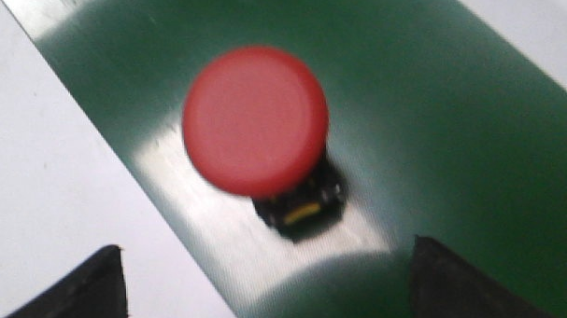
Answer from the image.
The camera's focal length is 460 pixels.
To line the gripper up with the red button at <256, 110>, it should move five millimetres to the left and forty-one millimetres up.
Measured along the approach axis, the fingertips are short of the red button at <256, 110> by ten millimetres.
